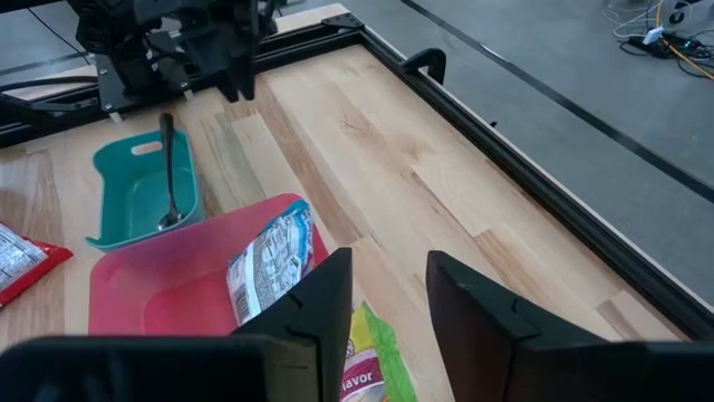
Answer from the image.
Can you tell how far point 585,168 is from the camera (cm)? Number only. 165.2
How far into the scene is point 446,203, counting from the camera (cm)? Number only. 41.8
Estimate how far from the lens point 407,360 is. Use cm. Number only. 31.1
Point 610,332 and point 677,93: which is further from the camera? point 677,93
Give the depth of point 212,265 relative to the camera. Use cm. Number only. 36.3
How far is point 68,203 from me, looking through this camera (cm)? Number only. 43.3
